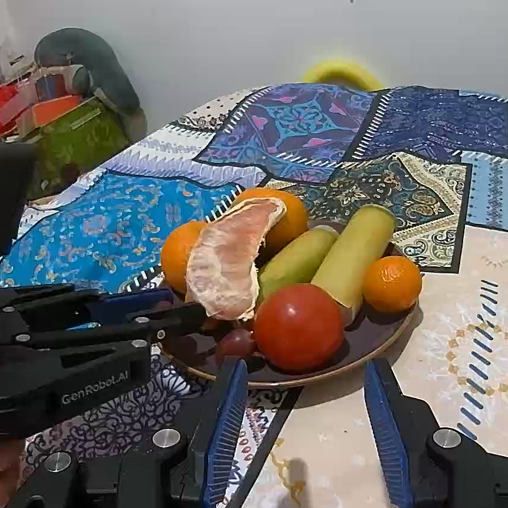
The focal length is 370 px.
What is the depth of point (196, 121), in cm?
53.2
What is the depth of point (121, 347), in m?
0.138
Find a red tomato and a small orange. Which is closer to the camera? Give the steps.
Red tomato: pixel (298, 326), depth ≈ 19.1 cm
Small orange: pixel (391, 280), depth ≈ 21.6 cm
Compare the depths: 19.1 < 21.6
Answer: red tomato
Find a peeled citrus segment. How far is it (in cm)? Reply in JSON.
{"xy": [222, 273], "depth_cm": 21.9}
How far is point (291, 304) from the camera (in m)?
0.196
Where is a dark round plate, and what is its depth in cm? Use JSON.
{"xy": [371, 332], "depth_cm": 22.7}
